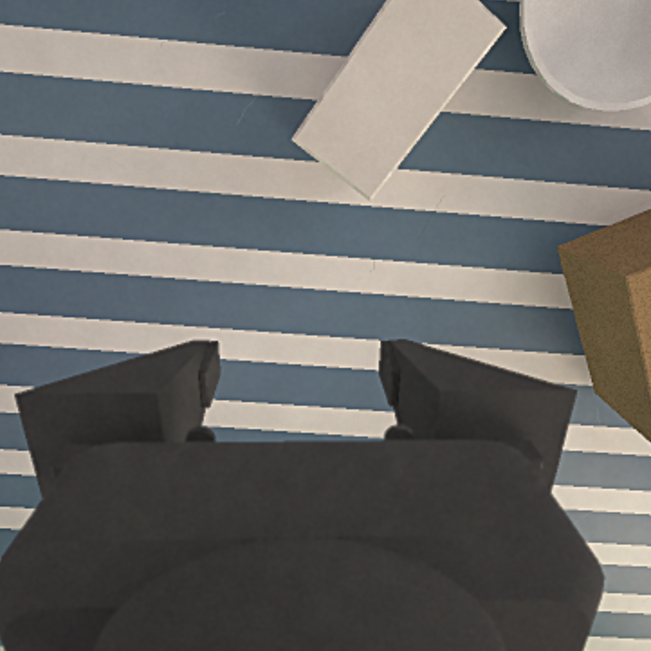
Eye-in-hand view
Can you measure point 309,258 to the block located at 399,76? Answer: about 11.2 cm
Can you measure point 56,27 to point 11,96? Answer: about 4.2 cm
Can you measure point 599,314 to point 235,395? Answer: about 21.6 cm
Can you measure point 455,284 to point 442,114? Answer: about 9.4 cm
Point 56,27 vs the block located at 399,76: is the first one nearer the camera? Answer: no
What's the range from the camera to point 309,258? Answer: about 25.4 cm
